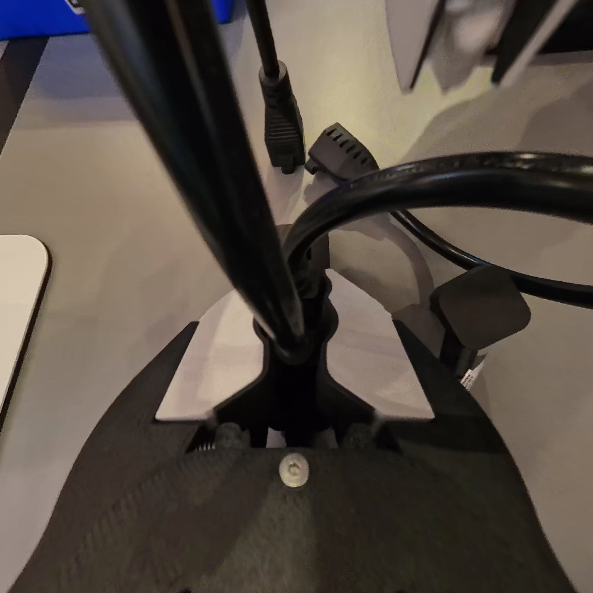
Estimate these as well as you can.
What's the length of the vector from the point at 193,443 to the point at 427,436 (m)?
~0.054 m

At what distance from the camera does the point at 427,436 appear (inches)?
~2.3 in

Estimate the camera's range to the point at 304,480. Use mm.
~49 mm

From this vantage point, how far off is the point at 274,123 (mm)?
~160 mm

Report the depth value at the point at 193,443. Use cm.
~5.7 cm

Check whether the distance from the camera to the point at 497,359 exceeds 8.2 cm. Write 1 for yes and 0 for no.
1

